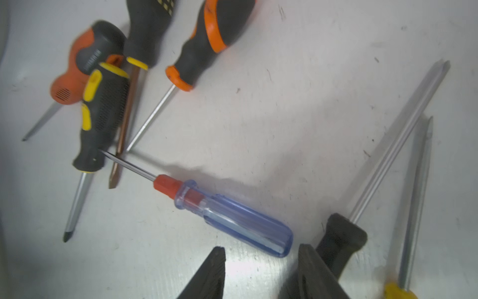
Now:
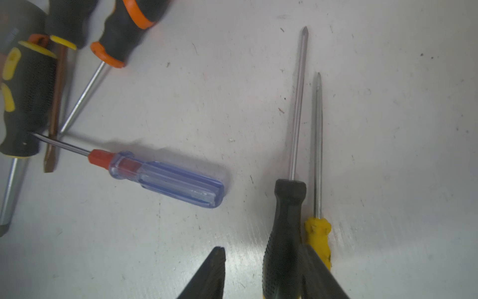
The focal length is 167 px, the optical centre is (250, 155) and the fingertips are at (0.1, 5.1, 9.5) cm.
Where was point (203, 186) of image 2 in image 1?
[272, 232]
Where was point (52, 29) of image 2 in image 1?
[130, 51]
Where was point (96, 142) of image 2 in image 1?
[158, 164]
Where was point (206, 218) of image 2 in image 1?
[266, 261]
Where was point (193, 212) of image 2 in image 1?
[252, 252]
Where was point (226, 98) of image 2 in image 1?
[300, 133]
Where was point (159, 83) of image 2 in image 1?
[227, 109]
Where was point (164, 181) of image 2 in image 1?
[229, 220]
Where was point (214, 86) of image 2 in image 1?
[288, 118]
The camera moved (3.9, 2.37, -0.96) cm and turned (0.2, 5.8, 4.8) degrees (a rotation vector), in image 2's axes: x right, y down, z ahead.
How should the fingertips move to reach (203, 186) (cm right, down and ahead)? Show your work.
In image 1: (272, 232)
Lens distortion: small
Without the rotation = (272, 232) rotated by (-0.2, -5.8, -4.8) degrees = (261, 231)
Disparity in x = 261 − 203 = 58 px
Pixels from centre = 261 − 250 = 11 px
Depth = (focal length × move right − pixels from centre × move ahead) ÷ disparity = (167 × 3.9 − 11 × (-0.96)) ÷ 58 = (651.3 − (-10.56)) ÷ 58 = 661.86 ÷ 58 = 11.4 cm
Right of the camera = (x − centre x) × depth ÷ focal length = (203 − 250) × 11.4 ÷ 167 = -3.2 cm
Down from the camera = (y − centre y) × depth ÷ focal length = (186 − 155) × 11.4 ÷ 167 = 2.1 cm
Offset = (right, down, depth) − fingertips = (-3.2, 2.1, 11.4) − (0.1, 5.1, 9.5) = (-3.3, -3.0, 1.9) cm
Between the fingers? no
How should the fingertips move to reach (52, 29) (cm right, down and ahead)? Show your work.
In image 1: (130, 51)
Lens distortion: small
Without the rotation = (130, 51) rotated by (-0.2, -5.8, -4.8) degrees = (93, 55)
Disparity in x = 93 − 52 = 41 px
Pixels from centre = 93 − 250 = -157 px
Depth = (focal length × move right − pixels from centre × move ahead) ÷ disparity = (167 × 3.9 − (-157) × (-0.96)) ÷ 41 = (651.3 − 150.72) ÷ 41 = 500.58 ÷ 41 = 12.2 cm
Right of the camera ≈ -14.4 cm
Down from the camera ≈ -8.6 cm
Offset = (right, down, depth) − fingertips = (-14.4, -8.6, 12.2) − (0.1, 5.1, 9.5) = (-14.5, -13.7, 2.7) cm
Between the fingers? no
